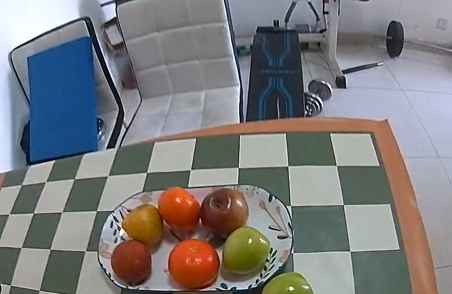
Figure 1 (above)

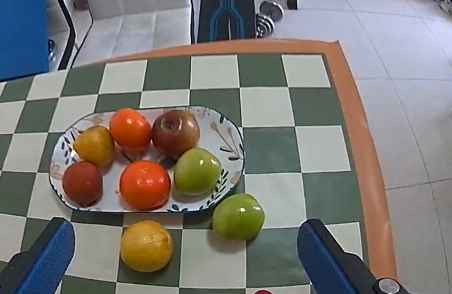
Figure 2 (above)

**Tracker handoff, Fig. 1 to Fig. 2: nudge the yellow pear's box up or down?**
up

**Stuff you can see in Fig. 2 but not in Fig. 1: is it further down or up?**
down

